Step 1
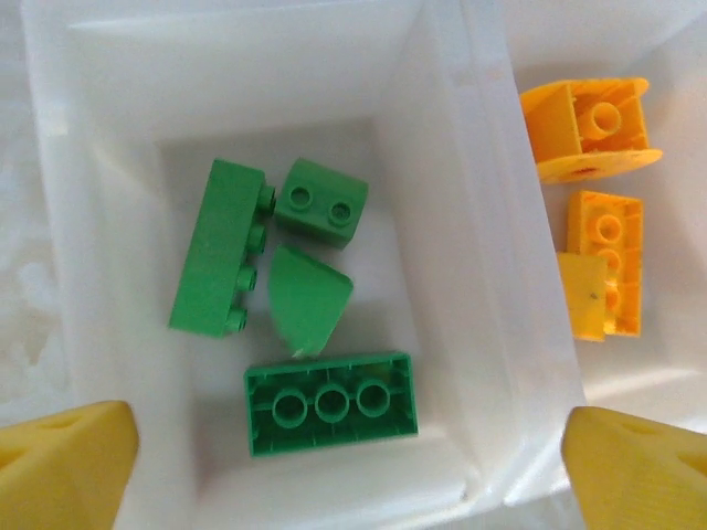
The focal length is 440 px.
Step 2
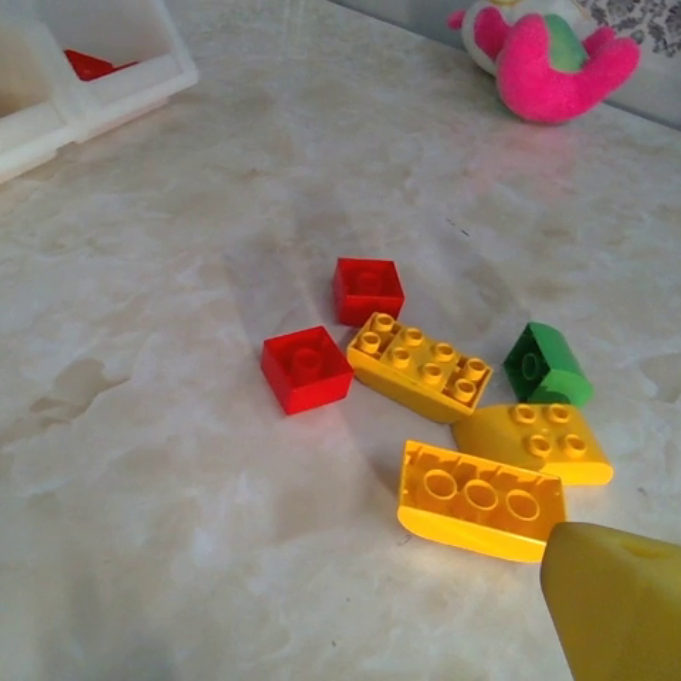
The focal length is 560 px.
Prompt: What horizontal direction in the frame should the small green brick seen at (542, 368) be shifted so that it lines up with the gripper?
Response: left

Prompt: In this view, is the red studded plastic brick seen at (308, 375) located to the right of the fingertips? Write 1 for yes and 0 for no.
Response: 1

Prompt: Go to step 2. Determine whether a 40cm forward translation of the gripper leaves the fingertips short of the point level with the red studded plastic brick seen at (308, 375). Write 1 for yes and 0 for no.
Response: 0

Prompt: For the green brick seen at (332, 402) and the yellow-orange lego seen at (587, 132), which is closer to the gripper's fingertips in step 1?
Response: green brick

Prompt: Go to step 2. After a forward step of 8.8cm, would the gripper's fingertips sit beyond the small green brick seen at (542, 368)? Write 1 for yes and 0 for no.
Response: 0

